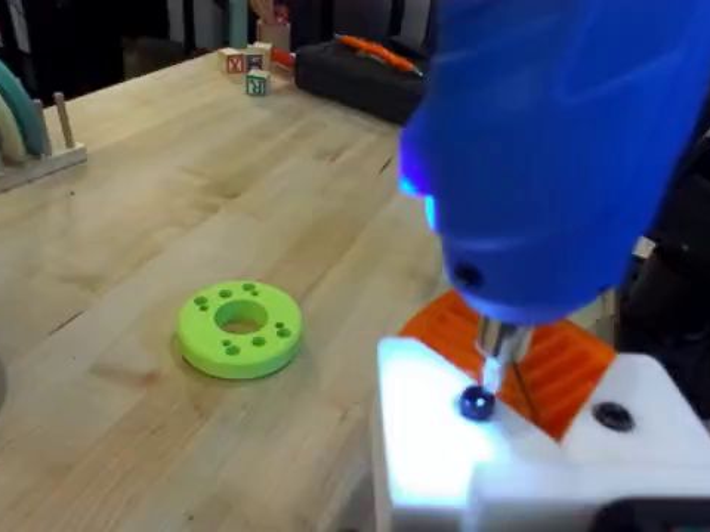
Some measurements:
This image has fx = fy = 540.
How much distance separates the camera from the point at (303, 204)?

Roughly 0.570 m.

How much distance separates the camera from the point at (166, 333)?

Roughly 0.392 m.

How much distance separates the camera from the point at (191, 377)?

Roughly 0.361 m.

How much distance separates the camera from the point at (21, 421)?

Roughly 0.318 m.

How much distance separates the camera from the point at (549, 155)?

Roughly 0.087 m.

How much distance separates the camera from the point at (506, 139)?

Roughly 0.088 m.

